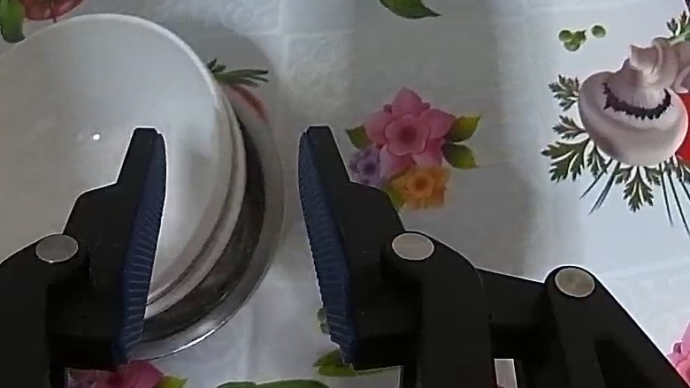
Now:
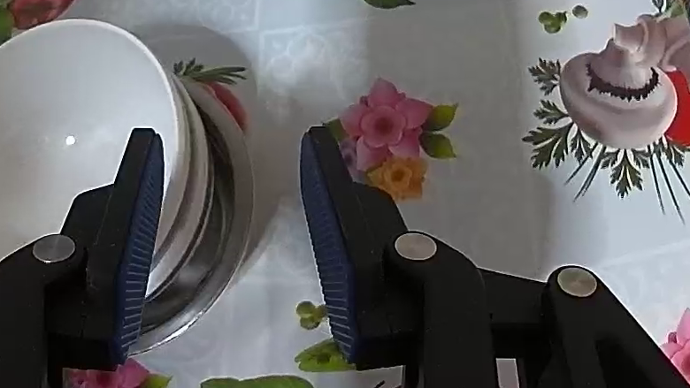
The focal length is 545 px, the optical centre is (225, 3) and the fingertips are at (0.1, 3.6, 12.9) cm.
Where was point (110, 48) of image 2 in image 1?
[146, 45]
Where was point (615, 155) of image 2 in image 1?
[628, 171]
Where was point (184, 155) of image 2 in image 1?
[226, 159]
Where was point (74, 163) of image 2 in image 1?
[99, 162]
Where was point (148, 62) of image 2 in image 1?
[188, 61]
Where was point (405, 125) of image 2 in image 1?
[428, 134]
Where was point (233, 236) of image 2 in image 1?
[261, 241]
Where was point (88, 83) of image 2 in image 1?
[119, 80]
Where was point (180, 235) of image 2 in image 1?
[218, 239]
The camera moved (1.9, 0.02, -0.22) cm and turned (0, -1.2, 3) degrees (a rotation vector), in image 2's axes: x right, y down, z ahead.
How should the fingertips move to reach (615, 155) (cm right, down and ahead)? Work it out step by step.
Match in image 1: (628, 171)
Lens distortion: too large to triangulate
Estimated depth ~ 17.6 cm
Right of the camera ~ 16.0 cm
Down from the camera ~ 6.2 cm
Offset = (right, down, depth) - fingertips = (16.0, 6.2, 17.6) - (0.1, 3.6, 12.9) = (15.9, 2.6, 4.7) cm
Between the fingers? no
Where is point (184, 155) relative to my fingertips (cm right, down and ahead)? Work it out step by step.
Match in image 1: (226, 159)
Lens distortion: small
With the camera's turn undone = (226, 159) rotated by (0, 1.2, -3) degrees = (246, 158)
Parallax in x = 246 - 184 = 62 px
Pixels from centre = 246 - 225 = 21 px
Depth = (focal length * move right - pixels from centre * move ahead) / parallax = (545 * 1.9 - 21 * (-0.22)) / 62 = (1035.5 - (-4.62)) / 62 = 1040.12 / 62 = 16.8 cm
Right of the camera = (x - centre x) * depth / focal length = (184 - 225) * 16.8 / 545 = -1.3 cm
Down from the camera = (y - centre y) * depth / focal length = (155 - 3) * 16.8 / 545 = 4.7 cm
Offset = (right, down, depth) - fingertips = (-1.3, 4.7, 16.8) - (0.1, 3.6, 12.9) = (-1.4, 1.1, 3.9) cm
Between the fingers? no
